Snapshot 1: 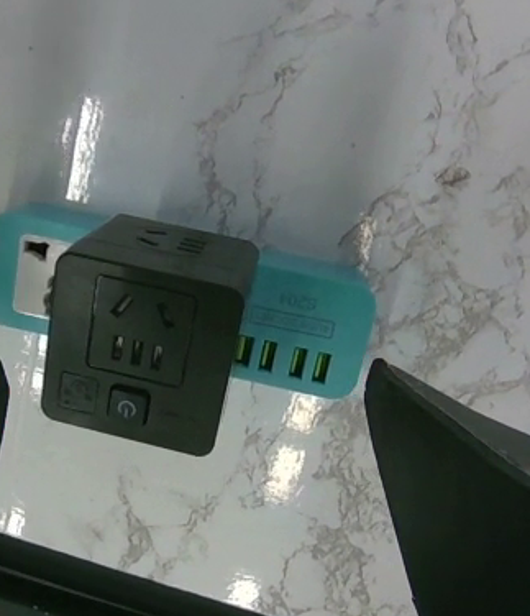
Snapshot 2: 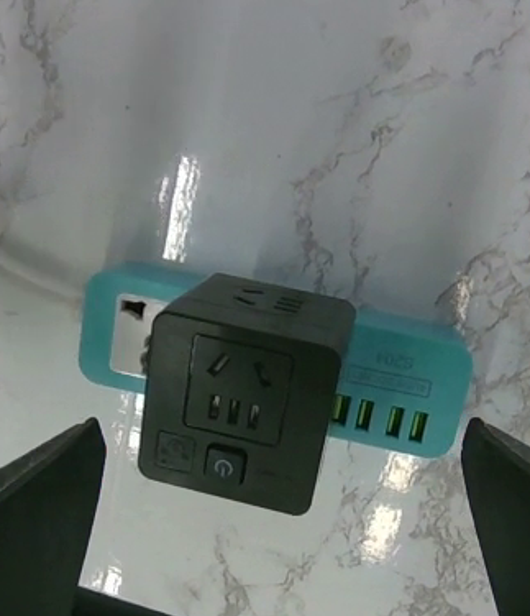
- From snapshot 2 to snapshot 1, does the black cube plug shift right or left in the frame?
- left
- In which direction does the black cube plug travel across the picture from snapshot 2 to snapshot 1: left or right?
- left
